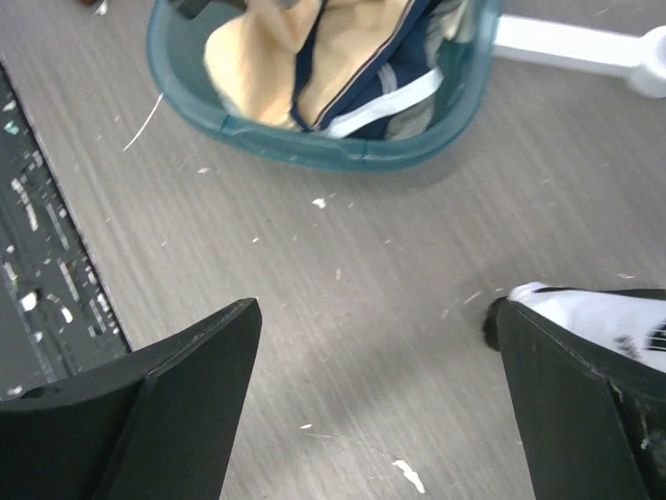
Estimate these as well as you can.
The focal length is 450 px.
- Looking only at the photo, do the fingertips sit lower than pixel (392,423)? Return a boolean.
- false
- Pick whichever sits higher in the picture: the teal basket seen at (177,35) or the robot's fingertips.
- the teal basket seen at (177,35)
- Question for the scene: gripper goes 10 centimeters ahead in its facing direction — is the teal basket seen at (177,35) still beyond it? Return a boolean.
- true
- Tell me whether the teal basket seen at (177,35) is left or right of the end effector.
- left
